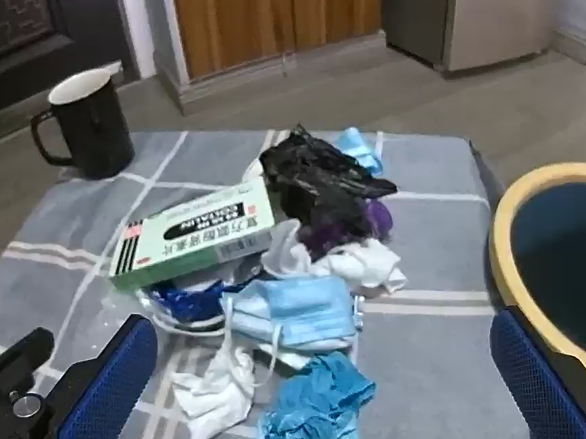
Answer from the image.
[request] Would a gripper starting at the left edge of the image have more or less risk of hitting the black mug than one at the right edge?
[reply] More.
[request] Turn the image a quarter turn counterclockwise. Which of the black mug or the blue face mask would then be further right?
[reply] The blue face mask.
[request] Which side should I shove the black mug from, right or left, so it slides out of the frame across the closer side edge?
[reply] Right.
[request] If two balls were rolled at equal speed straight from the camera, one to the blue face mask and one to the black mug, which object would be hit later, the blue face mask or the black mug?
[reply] The black mug.
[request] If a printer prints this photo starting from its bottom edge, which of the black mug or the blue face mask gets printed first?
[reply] The blue face mask.
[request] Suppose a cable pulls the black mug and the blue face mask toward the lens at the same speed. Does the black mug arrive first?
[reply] No.
